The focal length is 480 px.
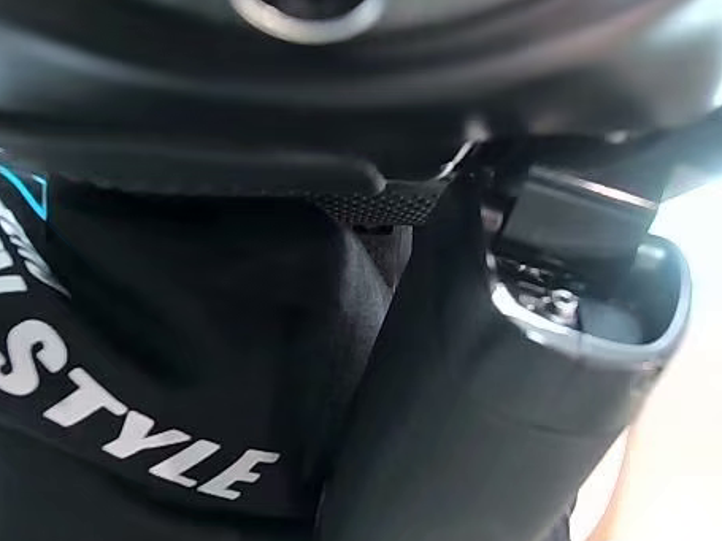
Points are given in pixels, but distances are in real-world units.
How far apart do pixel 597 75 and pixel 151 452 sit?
10.3 centimetres

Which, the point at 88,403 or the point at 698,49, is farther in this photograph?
the point at 88,403

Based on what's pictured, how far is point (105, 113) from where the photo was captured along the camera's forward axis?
57mm

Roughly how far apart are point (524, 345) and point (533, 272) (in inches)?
0.54

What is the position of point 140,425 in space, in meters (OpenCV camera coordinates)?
(-0.047, 0.033, 0.099)

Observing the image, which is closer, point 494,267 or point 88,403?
point 494,267

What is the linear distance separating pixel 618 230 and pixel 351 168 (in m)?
0.036

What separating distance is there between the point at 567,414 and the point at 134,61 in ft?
0.222

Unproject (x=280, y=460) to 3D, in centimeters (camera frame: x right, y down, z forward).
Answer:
(-1.9, 4.4, 10.7)

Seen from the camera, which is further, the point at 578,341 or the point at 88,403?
the point at 88,403

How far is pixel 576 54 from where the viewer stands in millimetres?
51

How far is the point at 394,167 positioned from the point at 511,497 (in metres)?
0.056

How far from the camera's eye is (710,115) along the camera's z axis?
63mm

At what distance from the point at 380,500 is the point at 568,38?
7.7 cm

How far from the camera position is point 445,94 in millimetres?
55

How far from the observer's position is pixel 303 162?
64 millimetres

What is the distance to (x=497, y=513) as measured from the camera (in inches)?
3.11

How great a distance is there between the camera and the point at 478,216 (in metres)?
0.066

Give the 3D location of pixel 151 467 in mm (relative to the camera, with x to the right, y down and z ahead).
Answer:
(-46, 43, 101)

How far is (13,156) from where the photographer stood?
6.5 centimetres

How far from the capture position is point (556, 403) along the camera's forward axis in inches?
2.53
